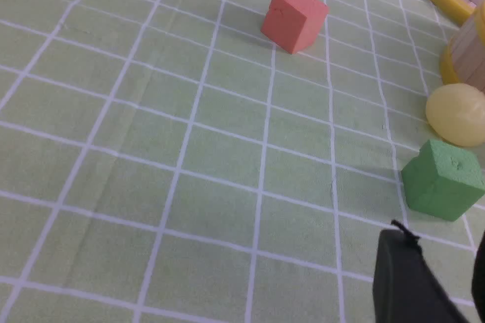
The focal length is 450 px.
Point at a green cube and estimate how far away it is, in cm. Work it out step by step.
Pixel: (444, 179)
Edge pixels: (404, 166), (482, 195)
Apparent size = √((482 − 404)² + (195 − 166)²) = 83 px
Actual size ≈ 5.1 cm
Depth = focal length × actual size ÷ apparent size = 450 × 5.1 ÷ 83 = 27.7 cm
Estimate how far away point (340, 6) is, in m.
0.450
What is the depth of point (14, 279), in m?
0.175
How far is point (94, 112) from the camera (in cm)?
24.6
